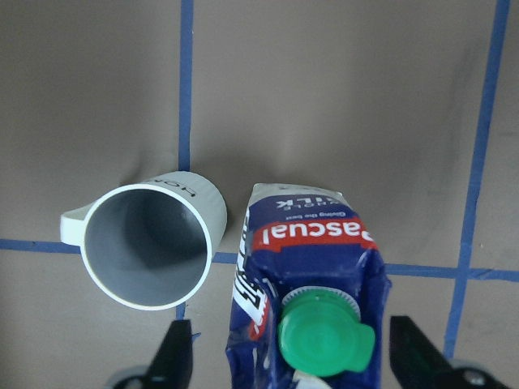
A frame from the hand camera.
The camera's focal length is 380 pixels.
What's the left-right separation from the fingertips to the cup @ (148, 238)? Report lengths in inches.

left 4.3 in

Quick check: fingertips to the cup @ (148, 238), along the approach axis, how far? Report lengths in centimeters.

16.7 cm

